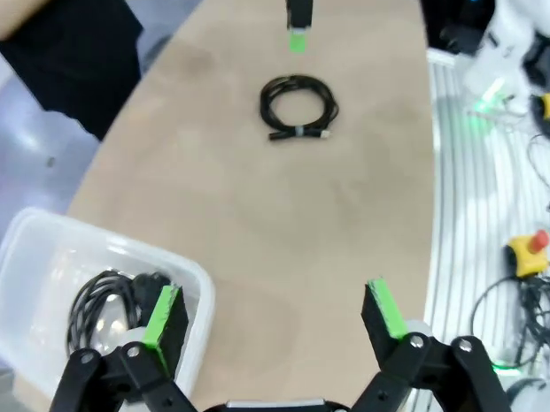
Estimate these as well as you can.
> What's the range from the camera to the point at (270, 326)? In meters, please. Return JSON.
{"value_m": 0.399}
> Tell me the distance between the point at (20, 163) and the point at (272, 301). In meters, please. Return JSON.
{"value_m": 2.245}
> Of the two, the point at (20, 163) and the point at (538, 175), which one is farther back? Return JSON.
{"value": "point at (20, 163)"}
